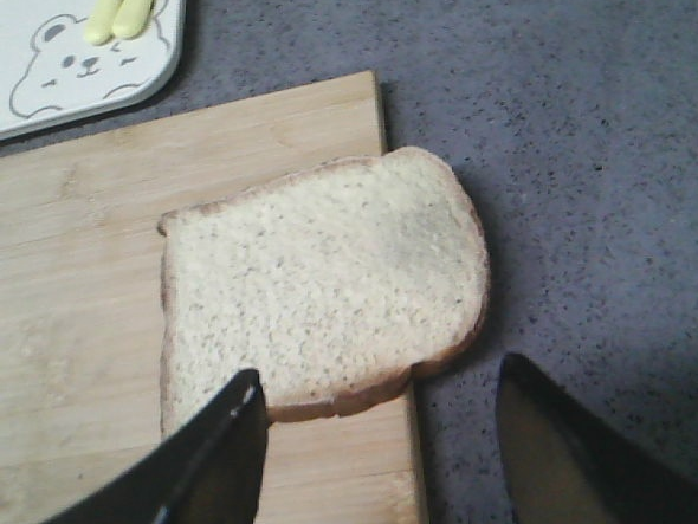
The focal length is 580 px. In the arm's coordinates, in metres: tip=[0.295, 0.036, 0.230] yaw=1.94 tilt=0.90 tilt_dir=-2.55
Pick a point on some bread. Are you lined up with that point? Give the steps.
Bread: at (335, 278)
Spot straight below the gripper: (479, 484)
Gap right in the image ≈ -0.045 m
Gap up in the image ≈ 0.075 m
Image right, in the arm's axes = (cos(yaw), sin(yaw)) = (cos(1.94), sin(1.94)) = (-0.361, 0.933)
Image up, in the arm's axes = (-sin(yaw), cos(yaw)) = (-0.933, -0.361)
Move = gap right × image right + gap up × image up = -0.045 × (-0.361, 0.933) + 0.075 × (-0.933, -0.361) = (-0.054, -0.069) m
New position = tip + move = (0.295, 0.036) + (-0.054, -0.069) = (0.241, -0.033) m
Length of the move = √((-0.054)² + (-0.069)²) = 0.088 m
Lined up (within 0.02 m)? 0.088 ≥ 0.02, so no
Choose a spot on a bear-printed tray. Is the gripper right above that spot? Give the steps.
Bear-printed tray: at (59, 79)
Spot straight below the gripper: (479, 484)
Gap right in the image ≈ -0.245 m
Gap up in the image ≈ 0.259 m
Image right, in the arm's axes = (cos(yaw), sin(yaw)) = (cos(1.94), sin(1.94)) = (-0.361, 0.933)
Image up, in the arm's axes = (-sin(yaw), cos(yaw)) = (-0.933, -0.361)
Move = gap right × image right + gap up × image up = -0.245 × (-0.361, 0.933) + 0.259 × (-0.933, -0.361) = (-0.153, -0.322) m
New position = tip + move = (0.295, 0.036) + (-0.153, -0.322) = (0.142, -0.286) m
Length of the move = √((-0.153)² + (-0.322)²) = 0.357 m
Lined up (within 0.02 m)? 0.357 ≥ 0.02, so no
